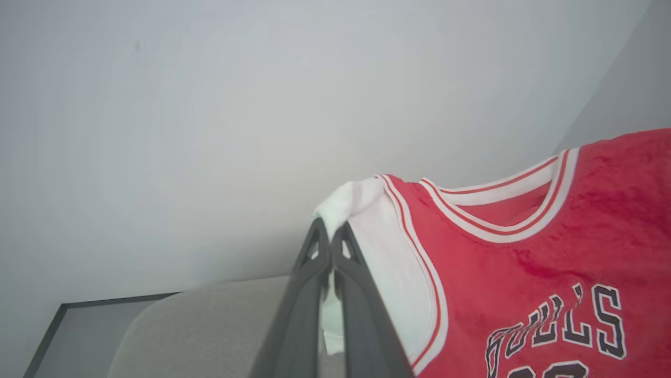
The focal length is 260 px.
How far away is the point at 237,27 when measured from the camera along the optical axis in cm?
32.7

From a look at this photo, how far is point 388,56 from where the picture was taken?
37.9 centimetres

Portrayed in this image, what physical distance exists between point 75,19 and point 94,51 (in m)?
0.039

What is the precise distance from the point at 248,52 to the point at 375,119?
224 mm

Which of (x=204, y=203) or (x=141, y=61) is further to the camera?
(x=204, y=203)

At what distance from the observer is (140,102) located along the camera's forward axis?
0.378m

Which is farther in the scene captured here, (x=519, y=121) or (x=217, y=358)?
(x=519, y=121)

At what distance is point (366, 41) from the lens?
0.360 meters

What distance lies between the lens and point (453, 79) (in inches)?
16.35

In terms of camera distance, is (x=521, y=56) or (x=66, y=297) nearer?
(x=521, y=56)

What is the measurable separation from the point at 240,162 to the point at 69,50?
0.273m

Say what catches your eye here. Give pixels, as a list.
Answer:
- garment [525, 272]

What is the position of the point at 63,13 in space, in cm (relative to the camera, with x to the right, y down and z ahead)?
(-33.8, -23.4, 28.8)

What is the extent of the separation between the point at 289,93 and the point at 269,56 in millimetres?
58

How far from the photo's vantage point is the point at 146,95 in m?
0.373

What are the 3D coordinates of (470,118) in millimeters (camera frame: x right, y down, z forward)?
(250, -154, 469)

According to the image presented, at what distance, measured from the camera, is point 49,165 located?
0.432 meters

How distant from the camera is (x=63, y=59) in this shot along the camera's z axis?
32.3 cm
